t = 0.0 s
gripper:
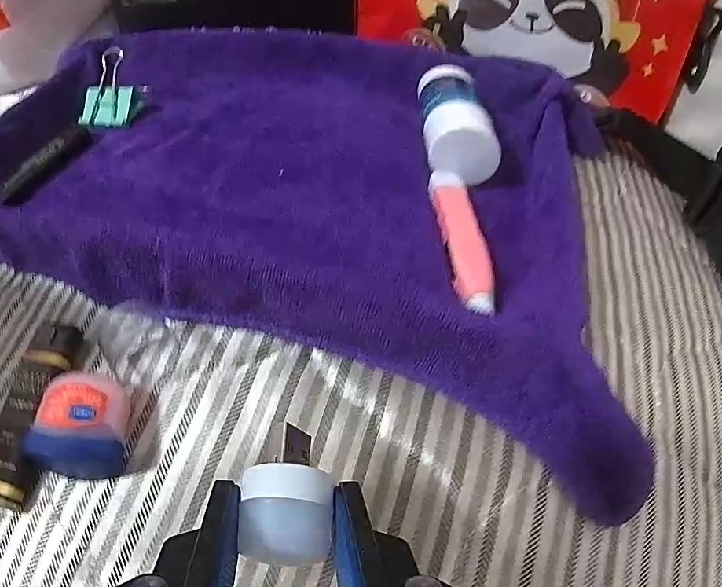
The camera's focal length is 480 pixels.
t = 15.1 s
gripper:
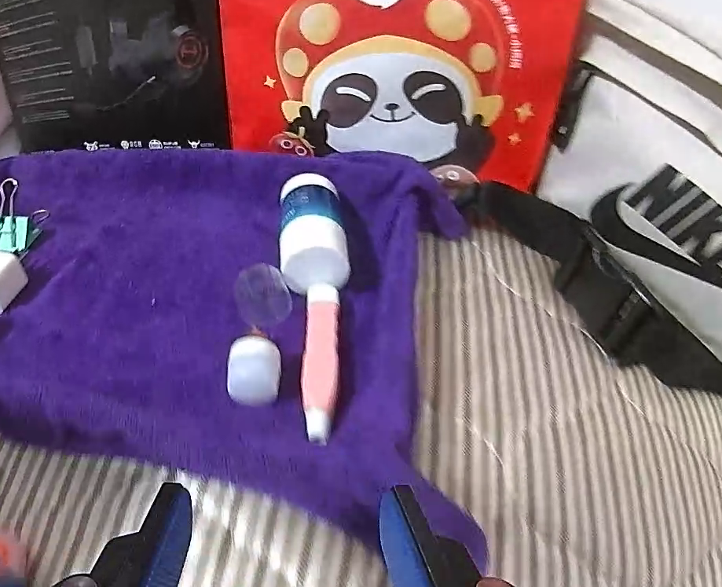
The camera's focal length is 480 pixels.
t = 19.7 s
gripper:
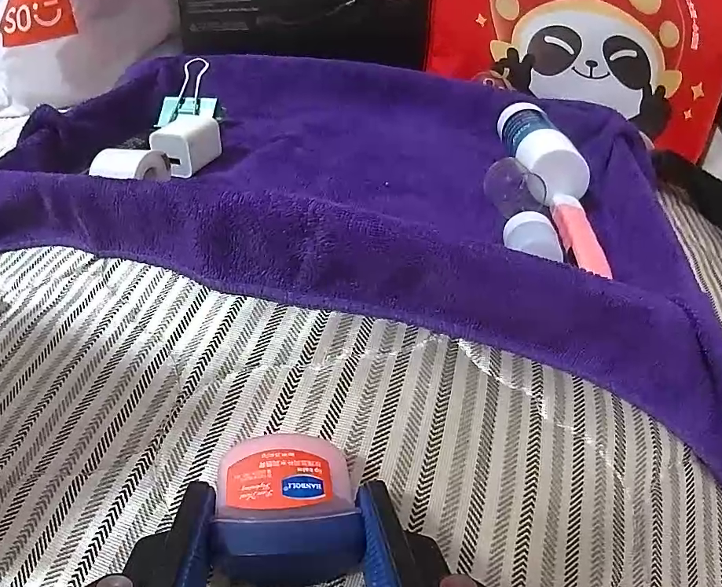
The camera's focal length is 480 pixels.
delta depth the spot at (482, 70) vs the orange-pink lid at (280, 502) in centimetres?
22 cm
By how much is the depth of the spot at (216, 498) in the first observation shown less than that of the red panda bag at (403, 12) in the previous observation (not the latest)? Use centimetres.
17 cm
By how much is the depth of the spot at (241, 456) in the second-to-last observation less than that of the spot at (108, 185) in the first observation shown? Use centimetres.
7 cm
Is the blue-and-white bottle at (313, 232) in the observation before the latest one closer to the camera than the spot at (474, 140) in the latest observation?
Yep
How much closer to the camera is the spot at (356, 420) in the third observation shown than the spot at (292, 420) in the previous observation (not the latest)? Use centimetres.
6 cm
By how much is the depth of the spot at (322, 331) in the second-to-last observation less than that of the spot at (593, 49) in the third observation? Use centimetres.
5 cm
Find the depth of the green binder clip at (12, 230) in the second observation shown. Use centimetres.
27 cm
